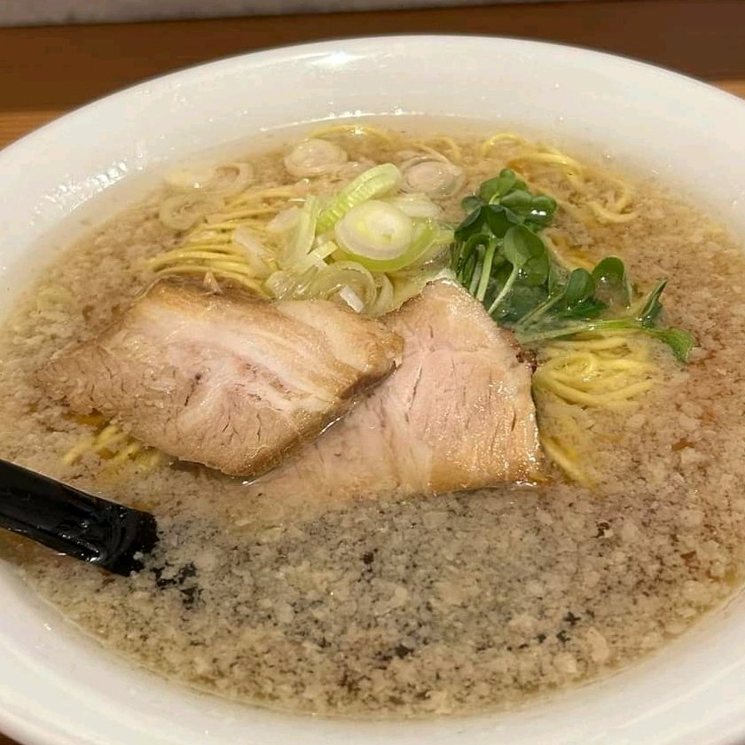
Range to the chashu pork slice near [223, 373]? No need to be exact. 27 cm
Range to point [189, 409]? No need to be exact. 27 cm
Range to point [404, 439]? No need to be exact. 27 cm
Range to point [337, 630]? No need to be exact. 25 cm
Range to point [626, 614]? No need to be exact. 25 cm
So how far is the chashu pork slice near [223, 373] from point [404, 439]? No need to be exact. 4 cm
